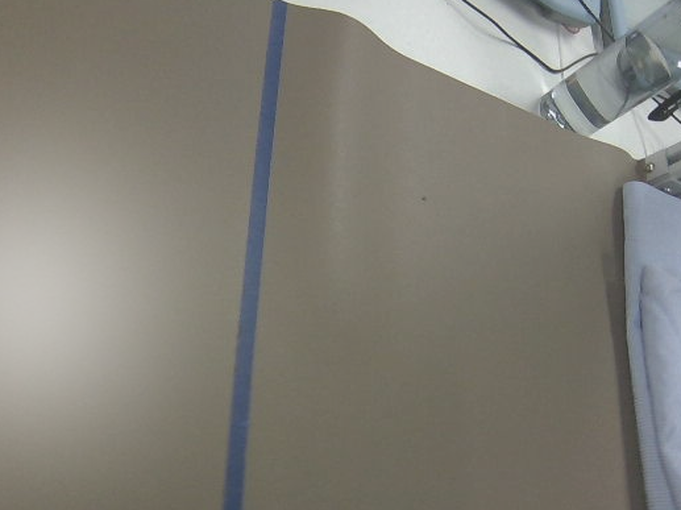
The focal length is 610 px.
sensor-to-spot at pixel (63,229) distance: 12 inches
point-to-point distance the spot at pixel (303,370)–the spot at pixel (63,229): 6 inches
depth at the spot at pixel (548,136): 21 inches
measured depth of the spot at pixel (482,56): 27 inches
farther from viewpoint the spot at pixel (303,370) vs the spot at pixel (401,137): The spot at pixel (401,137)
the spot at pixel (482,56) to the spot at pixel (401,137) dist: 12 inches
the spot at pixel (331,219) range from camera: 15 inches
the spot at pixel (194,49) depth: 15 inches
